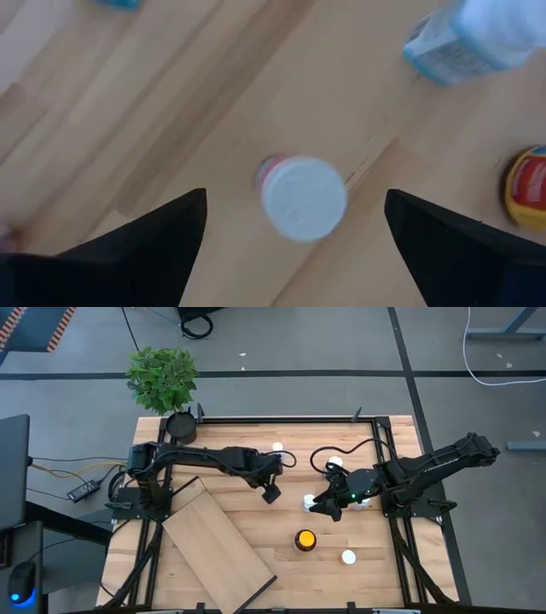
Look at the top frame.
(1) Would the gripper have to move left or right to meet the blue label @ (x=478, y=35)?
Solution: Easy: right.
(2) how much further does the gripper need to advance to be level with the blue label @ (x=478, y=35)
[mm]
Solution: It's 67mm.
